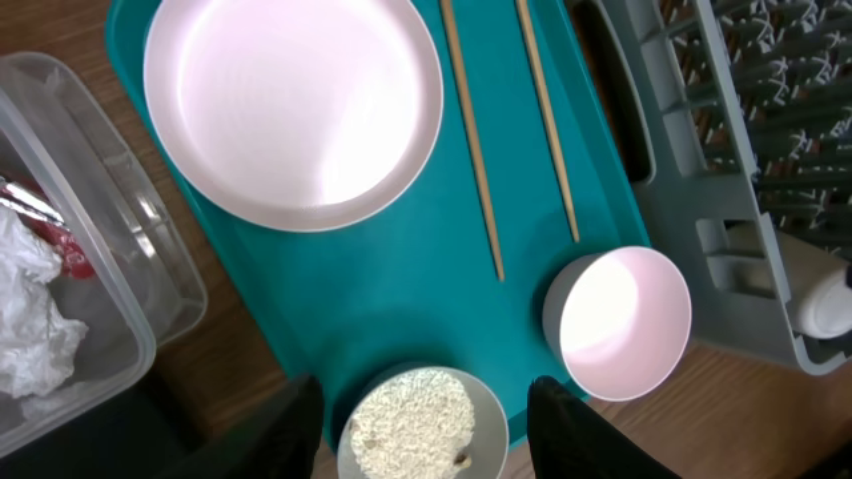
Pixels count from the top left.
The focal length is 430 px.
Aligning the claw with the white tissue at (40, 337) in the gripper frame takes 22.5 centimeters left and 8.8 centimeters down.
